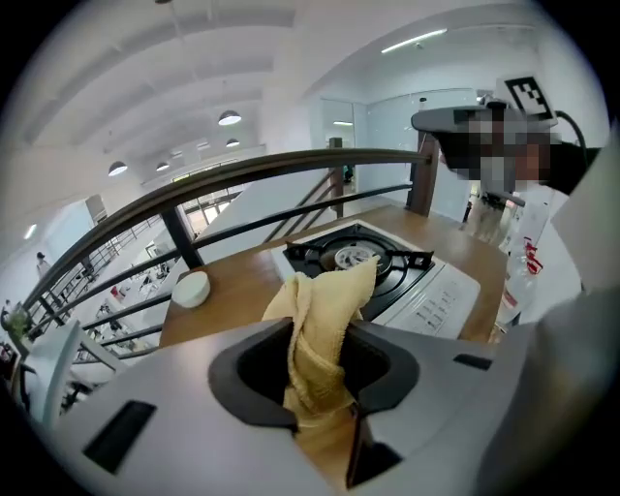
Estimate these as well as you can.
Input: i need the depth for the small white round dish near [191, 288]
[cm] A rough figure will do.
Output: The camera is 30 cm from the small white round dish near [191, 288].
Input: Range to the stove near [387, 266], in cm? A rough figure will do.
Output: Estimated at 22 cm.
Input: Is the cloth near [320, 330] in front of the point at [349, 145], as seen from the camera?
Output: yes
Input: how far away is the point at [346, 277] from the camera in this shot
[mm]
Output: 98 mm, roughly.
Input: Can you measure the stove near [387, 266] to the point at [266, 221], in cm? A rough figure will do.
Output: That's roughly 49 cm.
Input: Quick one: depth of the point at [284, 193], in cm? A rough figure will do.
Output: Maybe 206 cm.
